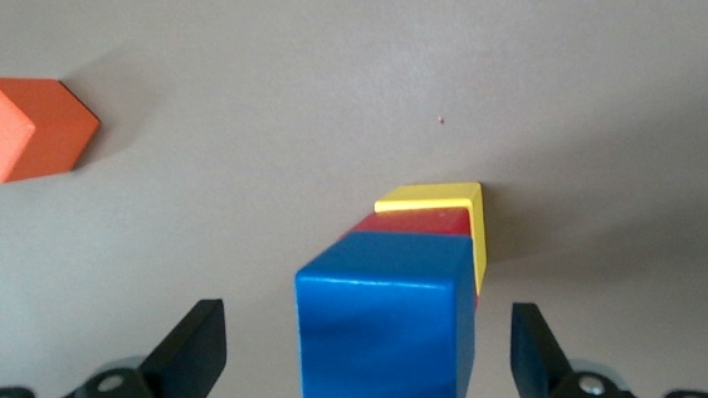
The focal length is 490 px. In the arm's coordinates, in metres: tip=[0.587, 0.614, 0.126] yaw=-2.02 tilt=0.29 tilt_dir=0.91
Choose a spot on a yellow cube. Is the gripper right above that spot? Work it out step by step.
Yellow cube: at (434, 199)
Where the gripper would land: (373, 315)
Gap right in the picture ≈ 0.001 m
Gap up in the picture ≈ 0.024 m
Picture right, in the arm's axes = (cos(yaw), sin(yaw)) = (cos(-2.02), sin(-2.02)) = (-0.434, -0.901)
Picture up, in the arm's axes = (-sin(yaw), cos(yaw)) = (0.901, -0.434)
Move = gap right × picture right + gap up × picture up = 0.001 × (-0.434, -0.901) + 0.024 × (0.901, -0.434) = (0.021, -0.011) m
Target = tip + move = (0.587, 0.614) + (0.021, -0.011) = (0.608, 0.603) m
Distance to move = √(0.021² + (-0.011)²) = 0.024 m
Lined up (within 0.02 m)? 0.024 ≥ 0.02, so no
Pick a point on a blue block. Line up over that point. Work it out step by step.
Blue block: at (387, 344)
Where the gripper would land: (373, 315)
Gap right in the picture ≈ 0.009 m
Gap up in the picture ≈ -0.002 m
Picture right, in the arm's axes = (cos(yaw), sin(yaw)) = (cos(-2.02), sin(-2.02)) = (-0.434, -0.901)
Picture up, in the arm's axes = (-sin(yaw), cos(yaw)) = (0.901, -0.434)
Move = gap right × picture right + gap up × picture up = 0.009 × (-0.434, -0.901) + (-0.002) × (0.901, -0.434) = (-0.006, -0.007) m
Target = tip + move = (0.587, 0.614) + (-0.006, -0.007) = (0.581, 0.607) m
Distance to move = √((-0.006)² + (-0.007)²) = 0.009 m
Lined up before moving (within 0.02 m)? 0.009 < 0.02, so yes
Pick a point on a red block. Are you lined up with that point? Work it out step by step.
Red block: at (415, 223)
Where the gripper would land: (373, 315)
Gap right in the picture ≈ 0.000 m
Gap up in the picture ≈ 0.019 m
Picture right, in the arm's axes = (cos(yaw), sin(yaw)) = (cos(-2.02), sin(-2.02)) = (-0.434, -0.901)
Picture up, in the arm's axes = (-sin(yaw), cos(yaw)) = (0.901, -0.434)
Move = gap right × picture right + gap up × picture up = 0.000 × (-0.434, -0.901) + 0.019 × (0.901, -0.434) = (0.017, -0.008) m
Target = tip + move = (0.587, 0.614) + (0.017, -0.008) = (0.604, 0.606) m
Distance to move = √(0.017² + (-0.008)²) = 0.019 m
Lined up (within 0.02 m)? 0.019 < 0.02, so yes
